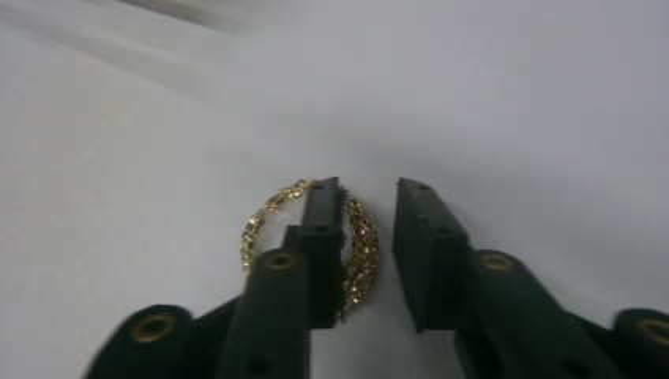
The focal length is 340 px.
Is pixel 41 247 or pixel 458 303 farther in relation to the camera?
pixel 41 247

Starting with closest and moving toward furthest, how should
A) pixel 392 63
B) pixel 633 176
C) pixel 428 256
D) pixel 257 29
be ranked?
pixel 428 256 → pixel 633 176 → pixel 392 63 → pixel 257 29

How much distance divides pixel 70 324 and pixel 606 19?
24.4cm

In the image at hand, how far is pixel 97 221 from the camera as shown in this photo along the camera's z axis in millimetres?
136

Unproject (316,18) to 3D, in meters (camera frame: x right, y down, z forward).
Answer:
(-0.009, -0.085, 0.171)

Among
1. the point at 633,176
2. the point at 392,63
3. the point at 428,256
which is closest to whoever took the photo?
the point at 428,256

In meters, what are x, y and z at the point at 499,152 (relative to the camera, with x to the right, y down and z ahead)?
(0.061, -0.014, 0.126)

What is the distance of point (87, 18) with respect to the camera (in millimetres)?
197

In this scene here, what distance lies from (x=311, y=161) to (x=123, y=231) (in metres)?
0.078

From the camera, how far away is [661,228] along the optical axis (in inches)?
4.25

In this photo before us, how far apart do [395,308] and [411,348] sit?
12 millimetres

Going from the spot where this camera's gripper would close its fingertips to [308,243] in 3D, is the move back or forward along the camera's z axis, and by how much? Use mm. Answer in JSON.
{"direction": "back", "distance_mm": 36}

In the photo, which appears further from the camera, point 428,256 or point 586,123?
point 586,123

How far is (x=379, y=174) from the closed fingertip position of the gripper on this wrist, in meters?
0.022

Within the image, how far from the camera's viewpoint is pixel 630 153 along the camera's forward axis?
0.392 ft

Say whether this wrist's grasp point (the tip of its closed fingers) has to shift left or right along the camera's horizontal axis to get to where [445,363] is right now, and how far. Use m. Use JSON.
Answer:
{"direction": "right", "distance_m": 0.024}

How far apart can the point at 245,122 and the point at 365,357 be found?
0.103m

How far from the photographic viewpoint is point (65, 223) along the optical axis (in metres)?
0.138

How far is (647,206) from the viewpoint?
111 mm

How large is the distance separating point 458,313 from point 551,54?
0.125 m

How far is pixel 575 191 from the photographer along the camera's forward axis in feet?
0.382

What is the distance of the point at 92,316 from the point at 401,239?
0.111 m

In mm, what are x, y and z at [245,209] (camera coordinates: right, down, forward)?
(-34, 8, 130)

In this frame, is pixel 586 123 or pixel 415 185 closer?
pixel 415 185

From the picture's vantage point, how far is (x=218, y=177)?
138mm

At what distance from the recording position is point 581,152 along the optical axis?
0.401 feet

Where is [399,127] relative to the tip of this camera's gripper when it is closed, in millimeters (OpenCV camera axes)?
(17, -31, 24)
